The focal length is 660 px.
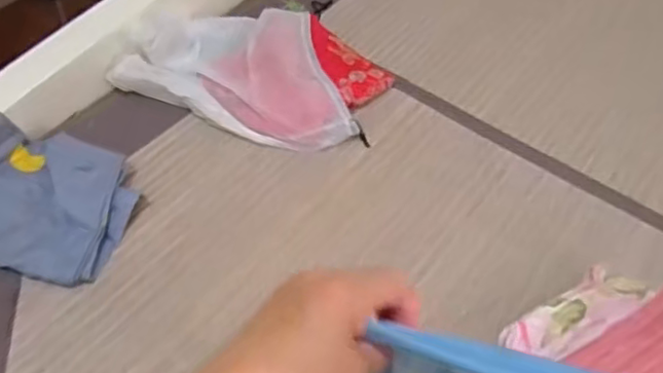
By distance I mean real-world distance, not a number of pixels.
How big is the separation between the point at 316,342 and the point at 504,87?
793 mm

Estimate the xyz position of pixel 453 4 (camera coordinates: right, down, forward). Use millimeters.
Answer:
(214, -327, 1174)

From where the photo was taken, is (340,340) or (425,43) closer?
(340,340)

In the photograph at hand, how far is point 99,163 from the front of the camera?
34.09 inches

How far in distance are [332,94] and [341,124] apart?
0.168 feet

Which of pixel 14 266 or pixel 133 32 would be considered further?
pixel 133 32

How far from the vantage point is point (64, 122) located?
0.921 m

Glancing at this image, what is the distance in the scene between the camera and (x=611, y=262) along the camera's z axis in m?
0.881

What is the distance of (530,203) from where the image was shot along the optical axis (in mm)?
925

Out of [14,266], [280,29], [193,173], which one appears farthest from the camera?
[280,29]

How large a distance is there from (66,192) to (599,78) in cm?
82.1

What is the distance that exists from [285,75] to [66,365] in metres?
0.488

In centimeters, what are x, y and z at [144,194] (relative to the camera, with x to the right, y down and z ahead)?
(-25.2, 1.0, 86.5)

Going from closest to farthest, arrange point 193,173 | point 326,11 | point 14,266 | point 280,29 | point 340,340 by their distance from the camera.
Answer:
1. point 340,340
2. point 14,266
3. point 193,173
4. point 280,29
5. point 326,11

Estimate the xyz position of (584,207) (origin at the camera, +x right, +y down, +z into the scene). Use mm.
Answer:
(335, 23, 931)

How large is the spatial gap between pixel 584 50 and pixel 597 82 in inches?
2.78

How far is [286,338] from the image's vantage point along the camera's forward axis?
358 millimetres

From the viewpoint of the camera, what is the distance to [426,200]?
91.0 cm

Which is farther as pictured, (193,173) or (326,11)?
(326,11)

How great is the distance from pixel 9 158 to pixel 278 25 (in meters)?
0.457

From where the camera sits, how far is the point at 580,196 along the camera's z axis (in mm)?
938

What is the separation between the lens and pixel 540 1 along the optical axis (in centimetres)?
118.2

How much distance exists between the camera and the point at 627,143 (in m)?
0.994
